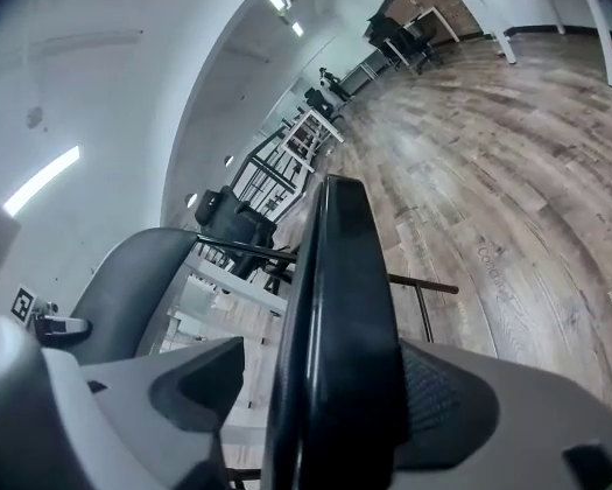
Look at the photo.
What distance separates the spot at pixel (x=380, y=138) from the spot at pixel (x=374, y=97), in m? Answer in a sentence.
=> The distance separating the spot at pixel (x=380, y=138) and the spot at pixel (x=374, y=97) is roughly 2.40 meters.
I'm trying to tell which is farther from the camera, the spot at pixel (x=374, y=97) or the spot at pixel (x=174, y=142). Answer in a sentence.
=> Checking the spot at pixel (x=374, y=97) against the spot at pixel (x=174, y=142), the farther from the camera turns out to be the spot at pixel (x=374, y=97).
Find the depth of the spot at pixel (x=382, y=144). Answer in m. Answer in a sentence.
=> The spot at pixel (x=382, y=144) lies at roughly 1.51 meters from the camera.
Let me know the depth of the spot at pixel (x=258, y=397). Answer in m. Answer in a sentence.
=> Measured from the camera, the spot at pixel (x=258, y=397) is 0.96 meters away.
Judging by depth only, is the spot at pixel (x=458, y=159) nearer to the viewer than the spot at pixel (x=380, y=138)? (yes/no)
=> Yes
